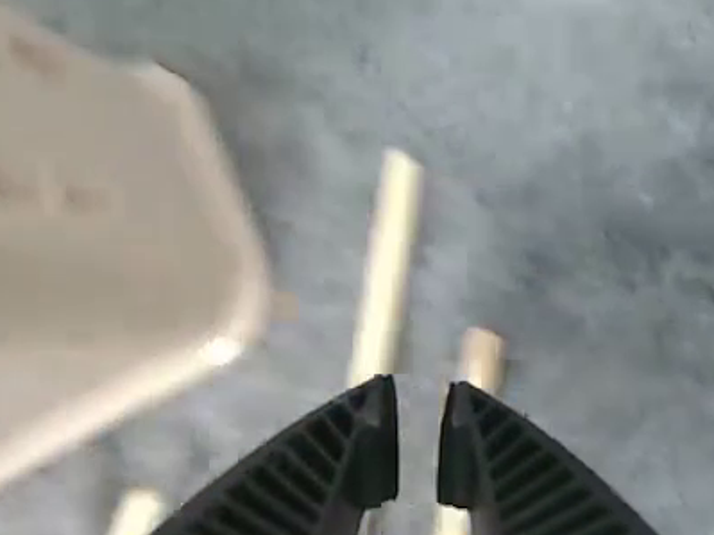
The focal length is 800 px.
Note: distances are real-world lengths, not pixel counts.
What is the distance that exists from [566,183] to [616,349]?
0.108 feet

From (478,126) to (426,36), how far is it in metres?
0.023

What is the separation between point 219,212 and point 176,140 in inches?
0.66

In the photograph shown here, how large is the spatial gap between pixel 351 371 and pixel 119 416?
5.3 cm

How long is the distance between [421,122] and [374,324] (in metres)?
0.042

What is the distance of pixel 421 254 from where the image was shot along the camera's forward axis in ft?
0.528

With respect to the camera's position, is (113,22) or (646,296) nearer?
(646,296)

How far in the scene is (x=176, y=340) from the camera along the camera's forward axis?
156 millimetres

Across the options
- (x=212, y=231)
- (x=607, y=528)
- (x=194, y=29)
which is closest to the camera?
(x=607, y=528)

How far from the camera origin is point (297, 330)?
0.170 meters

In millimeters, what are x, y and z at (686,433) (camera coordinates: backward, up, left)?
(-137, -30, -58)

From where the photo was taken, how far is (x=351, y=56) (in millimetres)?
172

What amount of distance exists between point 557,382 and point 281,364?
5.7 cm

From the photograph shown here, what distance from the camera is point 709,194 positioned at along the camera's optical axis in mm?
140

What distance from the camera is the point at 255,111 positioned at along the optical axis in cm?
18.0

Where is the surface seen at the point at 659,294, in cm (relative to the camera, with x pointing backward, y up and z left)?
(-14.2, -0.5, -5.5)

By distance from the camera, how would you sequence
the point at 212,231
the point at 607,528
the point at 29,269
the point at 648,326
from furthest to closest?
the point at 212,231, the point at 648,326, the point at 29,269, the point at 607,528

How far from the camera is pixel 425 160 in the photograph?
6.41 inches

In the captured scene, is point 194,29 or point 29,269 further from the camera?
point 194,29

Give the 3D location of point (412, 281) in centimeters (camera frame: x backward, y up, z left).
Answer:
(-16.1, -0.3, -1.1)

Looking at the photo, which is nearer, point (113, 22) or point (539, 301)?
point (539, 301)

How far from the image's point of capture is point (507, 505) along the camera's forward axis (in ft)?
0.324

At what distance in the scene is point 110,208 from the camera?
5.36 inches
